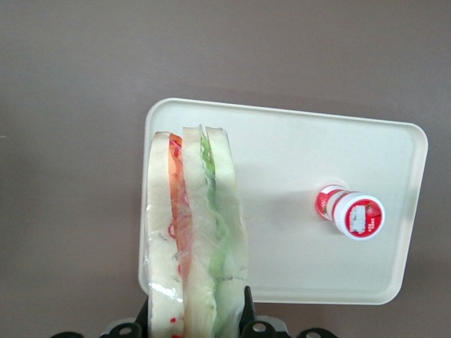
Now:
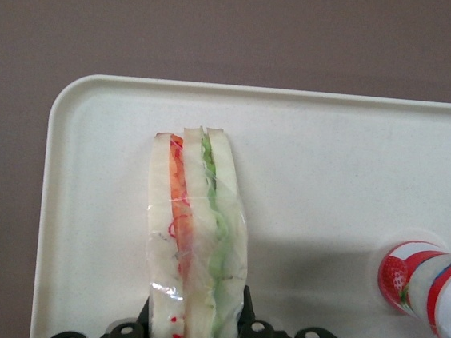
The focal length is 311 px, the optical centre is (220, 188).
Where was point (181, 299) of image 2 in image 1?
moved
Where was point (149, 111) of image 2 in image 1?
[200, 118]
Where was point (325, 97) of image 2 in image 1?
[293, 113]
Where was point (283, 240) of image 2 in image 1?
[270, 185]
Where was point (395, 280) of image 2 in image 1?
[322, 203]
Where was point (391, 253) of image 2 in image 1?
[322, 191]
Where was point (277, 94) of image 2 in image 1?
[269, 111]
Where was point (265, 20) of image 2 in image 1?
[263, 67]
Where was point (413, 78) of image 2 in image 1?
[337, 101]
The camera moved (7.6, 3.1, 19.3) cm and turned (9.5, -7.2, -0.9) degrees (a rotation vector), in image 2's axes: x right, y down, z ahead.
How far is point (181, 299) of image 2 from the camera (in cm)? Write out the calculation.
Match in image 1: it moved, so can't triangulate
Depth ≈ 13.1 cm
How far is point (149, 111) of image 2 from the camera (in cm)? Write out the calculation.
Match in image 1: (200, 118)
Lens distortion: small
Corrected for the turn = (200, 118) rotated by (-9.5, 7.2, 0.9) degrees = (240, 171)
Shift in x = 240 - 149 = 91 px
Pixels from centre = 240 - 220 = 20 px
Depth = (focal length × move right - pixels from centre × move ahead) / shift = (311 × 7.6 - 20 × 19.3) / 91 = (2363.6 - 386) / 91 = 1977.6 / 91 = 21.7 cm
